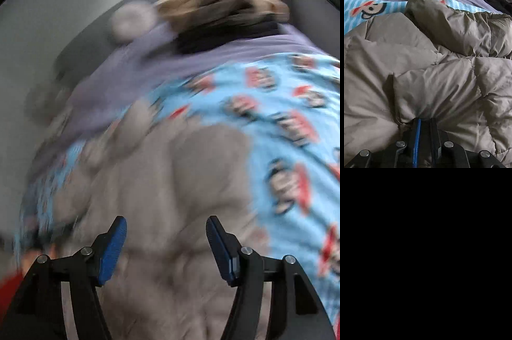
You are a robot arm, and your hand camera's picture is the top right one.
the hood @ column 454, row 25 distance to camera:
145 mm
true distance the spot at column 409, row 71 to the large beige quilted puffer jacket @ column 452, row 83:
42 mm
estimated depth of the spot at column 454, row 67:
118 mm
